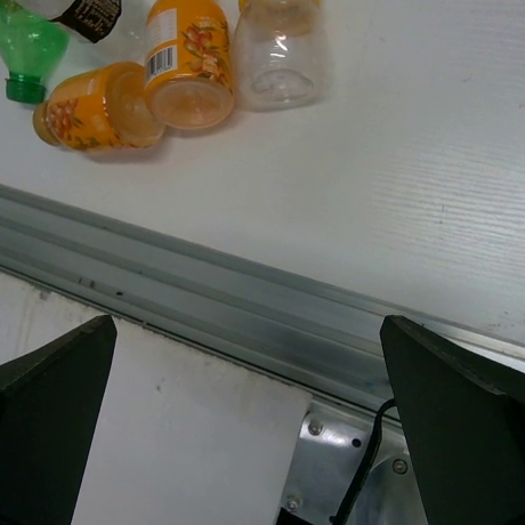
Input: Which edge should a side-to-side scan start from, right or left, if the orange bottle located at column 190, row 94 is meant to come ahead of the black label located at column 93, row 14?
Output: Right.
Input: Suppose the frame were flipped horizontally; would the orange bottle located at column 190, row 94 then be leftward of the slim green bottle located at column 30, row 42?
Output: Yes.
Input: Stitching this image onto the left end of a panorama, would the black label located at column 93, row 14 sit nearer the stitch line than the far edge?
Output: No.
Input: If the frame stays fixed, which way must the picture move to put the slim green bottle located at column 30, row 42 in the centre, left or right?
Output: Right.
